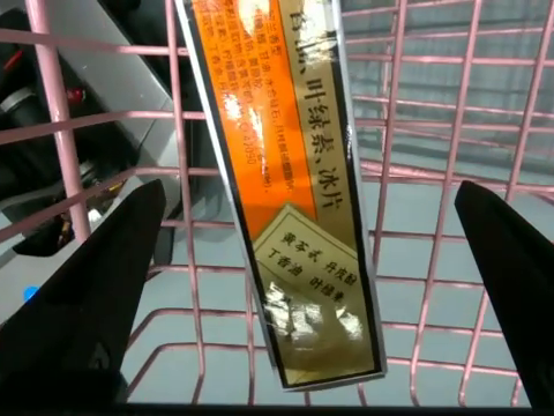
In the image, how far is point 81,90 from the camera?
54.3cm

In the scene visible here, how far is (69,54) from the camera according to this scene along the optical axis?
0.54 metres

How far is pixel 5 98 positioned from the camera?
61.0cm

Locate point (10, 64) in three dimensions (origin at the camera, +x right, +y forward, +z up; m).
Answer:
(-0.399, 0.569, 0.215)

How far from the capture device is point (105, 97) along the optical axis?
1.767ft

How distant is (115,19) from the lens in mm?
505

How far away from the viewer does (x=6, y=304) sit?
722mm

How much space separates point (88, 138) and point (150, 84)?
13.8 cm

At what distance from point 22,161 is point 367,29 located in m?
0.62

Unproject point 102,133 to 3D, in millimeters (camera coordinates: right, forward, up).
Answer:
(-262, 565, 110)

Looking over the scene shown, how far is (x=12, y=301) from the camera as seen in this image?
72.0 centimetres

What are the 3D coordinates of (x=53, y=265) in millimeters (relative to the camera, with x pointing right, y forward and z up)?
(-410, 694, -105)

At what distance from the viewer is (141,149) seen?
557 millimetres

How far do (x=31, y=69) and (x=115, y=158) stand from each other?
181mm

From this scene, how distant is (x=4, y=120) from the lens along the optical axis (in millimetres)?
606
